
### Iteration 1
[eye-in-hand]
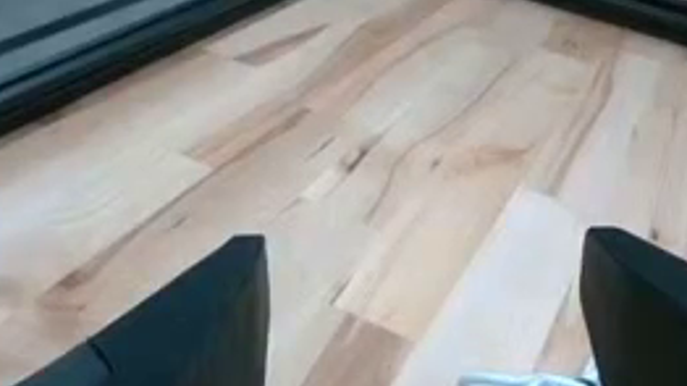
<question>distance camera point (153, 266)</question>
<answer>About 0.355 metres</answer>

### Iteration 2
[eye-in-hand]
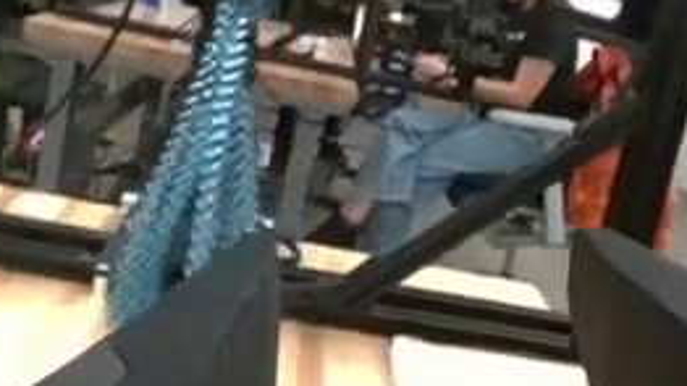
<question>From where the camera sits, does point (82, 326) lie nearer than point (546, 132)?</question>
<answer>Yep</answer>
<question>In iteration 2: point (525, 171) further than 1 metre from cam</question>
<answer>Nope</answer>
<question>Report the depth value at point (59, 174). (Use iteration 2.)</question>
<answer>About 2.101 metres</answer>

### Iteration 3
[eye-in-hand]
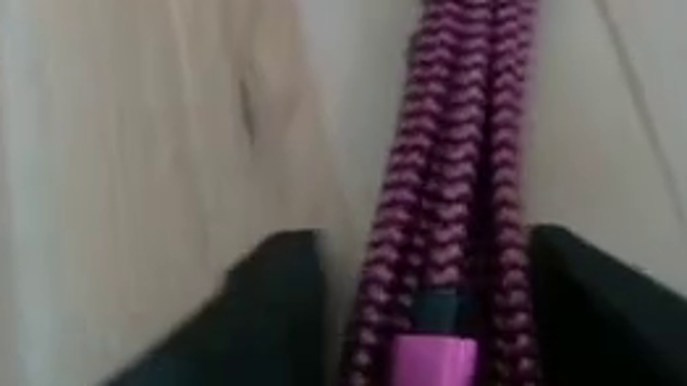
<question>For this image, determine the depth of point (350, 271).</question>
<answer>About 0.094 metres</answer>
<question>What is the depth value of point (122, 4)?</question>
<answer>About 0.106 metres</answer>
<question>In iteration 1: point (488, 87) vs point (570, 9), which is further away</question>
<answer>Point (570, 9)</answer>
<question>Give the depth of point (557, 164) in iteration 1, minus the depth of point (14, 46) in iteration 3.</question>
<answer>0.383 metres</answer>

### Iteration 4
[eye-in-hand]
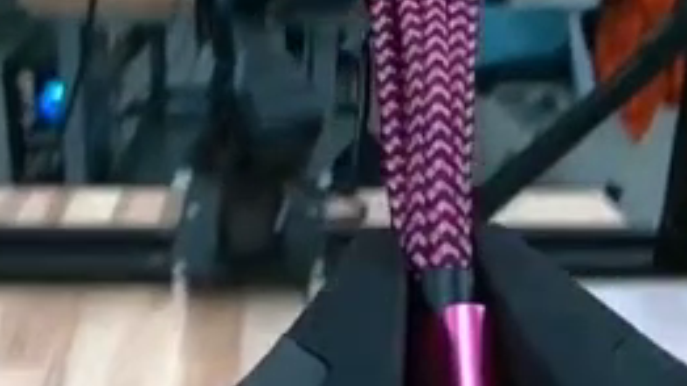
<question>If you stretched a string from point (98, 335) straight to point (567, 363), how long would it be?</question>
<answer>About 0.594 metres</answer>
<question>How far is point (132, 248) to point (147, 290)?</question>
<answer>About 0.050 metres</answer>
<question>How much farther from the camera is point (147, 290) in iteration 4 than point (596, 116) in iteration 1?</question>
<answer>0.132 metres</answer>
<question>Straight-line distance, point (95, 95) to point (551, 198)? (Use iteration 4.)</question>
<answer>About 1.660 metres</answer>
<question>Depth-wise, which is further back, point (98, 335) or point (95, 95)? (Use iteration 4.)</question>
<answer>Point (95, 95)</answer>
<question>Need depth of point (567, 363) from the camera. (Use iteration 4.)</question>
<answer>About 0.071 metres</answer>
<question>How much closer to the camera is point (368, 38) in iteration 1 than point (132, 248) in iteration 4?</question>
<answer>0.116 metres</answer>
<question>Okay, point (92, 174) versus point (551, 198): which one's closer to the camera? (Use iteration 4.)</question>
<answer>Point (551, 198)</answer>
